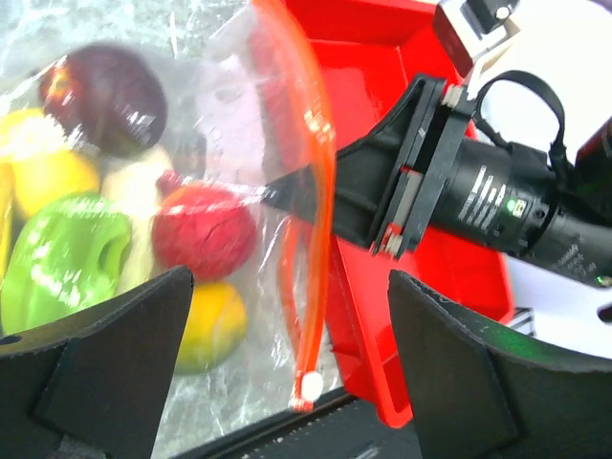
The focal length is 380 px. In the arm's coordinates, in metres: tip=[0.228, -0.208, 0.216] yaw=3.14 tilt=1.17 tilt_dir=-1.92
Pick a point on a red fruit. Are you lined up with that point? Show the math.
Red fruit: at (205, 229)
Going straight down, the gripper lands at: (142, 283)
Gap right in the image ≈ 0.004 m
Gap up in the image ≈ 0.031 m
Image right, in the arm's axes = (cos(yaw), sin(yaw)) = (cos(3.14), sin(3.14)) = (-1.000, 0.002)
Image up, in the arm's axes = (-sin(yaw), cos(yaw)) = (-0.002, -1.000)
Move = gap right · image right + gap up · image up = 0.004 · (-1.000, 0.002) + 0.031 · (-0.002, -1.000) = (-0.004, -0.031) m
Target = tip + move = (0.228, -0.208) + (-0.004, -0.031) = (0.224, -0.239) m
Length of the move = √((-0.004)² + (-0.031)²) = 0.031 m
Lined up (within 0.02 m)? 0.031 ≥ 0.02, so no
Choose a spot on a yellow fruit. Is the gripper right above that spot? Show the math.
Yellow fruit: at (215, 329)
Going straight down, the gripper lands at: (142, 283)
Gap right in the image ≈ 0.014 m
Gap up in the image ≈ -0.028 m
Image right, in the arm's axes = (cos(yaw), sin(yaw)) = (cos(3.14), sin(3.14)) = (-1.000, 0.002)
Image up, in the arm's axes = (-sin(yaw), cos(yaw)) = (-0.002, -1.000)
Move = gap right · image right + gap up · image up = 0.014 · (-1.000, 0.002) + (-0.028) · (-0.002, -1.000) = (-0.014, 0.028) m
Target = tip + move = (0.228, -0.208) + (-0.014, 0.028) = (0.214, -0.180) m
Length of the move = √((-0.014)² + 0.028²) = 0.031 m
Lined up (within 0.02 m)? 0.031 ≥ 0.02, so no
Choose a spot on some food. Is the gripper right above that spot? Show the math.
Food: at (39, 279)
Going straight down, the gripper lands at: (142, 283)
Gap right in the image ≈ -0.076 m
Gap up in the image ≈ -0.001 m
Image right, in the arm's axes = (cos(yaw), sin(yaw)) = (cos(3.14), sin(3.14)) = (-1.000, 0.002)
Image up, in the arm's axes = (-sin(yaw), cos(yaw)) = (-0.002, -1.000)
Move = gap right · image right + gap up · image up = -0.076 · (-1.000, 0.002) + (-0.001) · (-0.002, -1.000) = (0.076, 0.001) m
Target = tip + move = (0.228, -0.208) + (0.076, 0.001) = (0.304, -0.207) m
Length of the move = √(0.076² + 0.001²) = 0.076 m
Lined up (within 0.02 m)? 0.076 ≥ 0.02, so no
